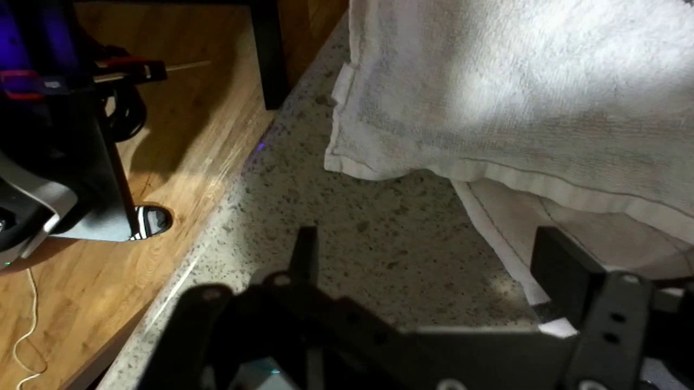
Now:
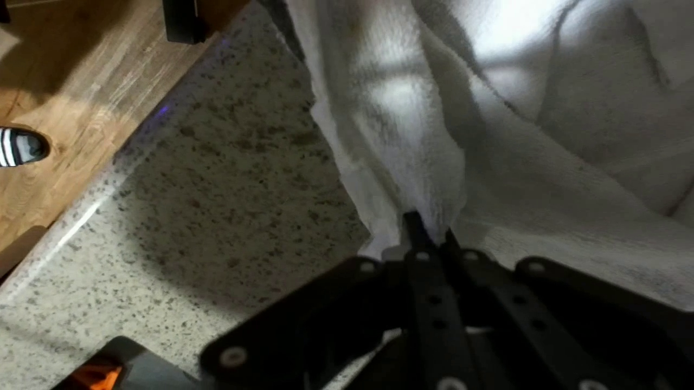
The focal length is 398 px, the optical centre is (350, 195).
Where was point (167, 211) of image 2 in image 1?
[305, 180]
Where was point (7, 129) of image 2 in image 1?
[141, 206]
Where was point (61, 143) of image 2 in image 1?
[181, 214]
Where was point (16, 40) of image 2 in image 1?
[148, 131]
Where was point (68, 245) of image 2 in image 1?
[223, 227]
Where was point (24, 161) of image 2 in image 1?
[152, 233]
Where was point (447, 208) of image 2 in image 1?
moved
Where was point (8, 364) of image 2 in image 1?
hidden
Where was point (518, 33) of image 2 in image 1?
out of view
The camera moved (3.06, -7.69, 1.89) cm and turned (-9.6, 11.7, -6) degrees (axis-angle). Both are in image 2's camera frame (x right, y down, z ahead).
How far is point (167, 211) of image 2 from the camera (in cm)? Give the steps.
In image 1: (305, 180)
Lens distortion: small
Without the rotation = (305, 180) rotated by (9.6, -11.7, 6) degrees = (223, 100)
Parallax in y = 100 − 211 = -111 px
Pixels from centre = 100 − 195 = -95 px
Depth = (focal length × move down − pixels from centre × move ahead) / parallax = (398 × (-7.69) − (-95) × 1.89) / (-111) = (-3060.62 − (-179.55)) / (-111) = -2881.07 / (-111) = 26.0 cm
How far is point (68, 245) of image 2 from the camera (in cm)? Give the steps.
In image 1: (223, 227)
Lens distortion: small
Without the rotation = (223, 227) rotated by (9.6, -11.7, 6) degrees = (126, 141)
Parallax in y = 141 − 245 = -104 px
Pixels from centre = 141 − 195 = -54 px
Depth = (focal length × move down − pixels from centre × move ahead) / parallax = (398 × (-7.69) − (-54) × 1.89) / (-104) = (-3060.62 − (-102.06)) / (-104) = -2958.56 / (-104) = 28.4 cm
